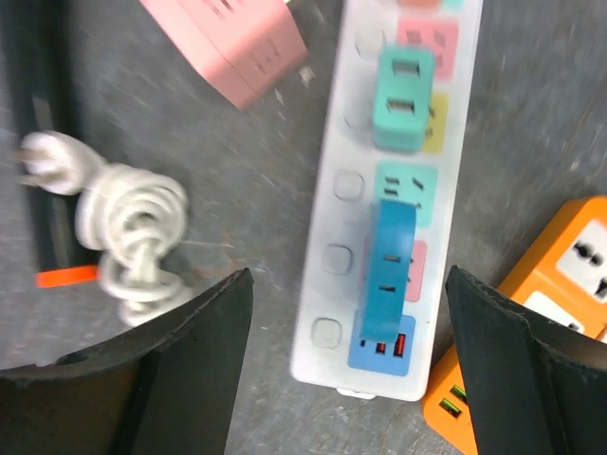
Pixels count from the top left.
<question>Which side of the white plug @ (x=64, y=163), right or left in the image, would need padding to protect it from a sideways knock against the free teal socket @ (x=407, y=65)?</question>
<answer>right</answer>
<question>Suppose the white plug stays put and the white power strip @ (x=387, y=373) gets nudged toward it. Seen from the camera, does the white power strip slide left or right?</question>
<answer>left</answer>
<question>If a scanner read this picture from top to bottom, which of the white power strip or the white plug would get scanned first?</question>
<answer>the white plug</answer>
